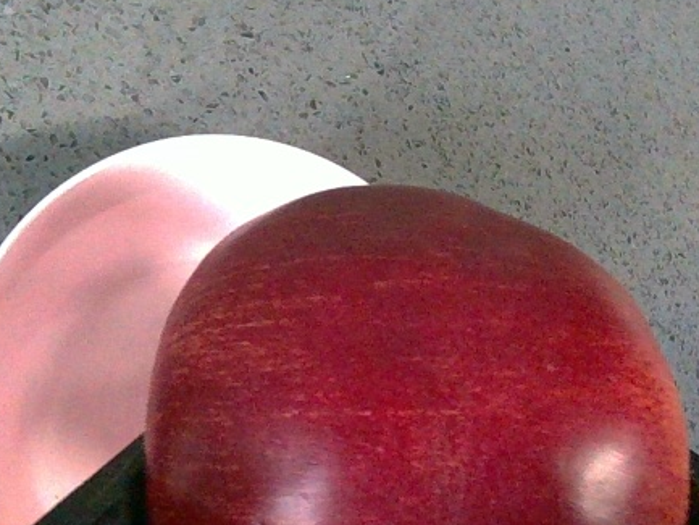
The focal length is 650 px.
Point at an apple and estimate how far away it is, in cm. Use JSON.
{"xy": [414, 396], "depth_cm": 6.9}
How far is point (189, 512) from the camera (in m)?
0.074
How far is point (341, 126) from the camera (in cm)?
21.2
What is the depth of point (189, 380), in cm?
7.8
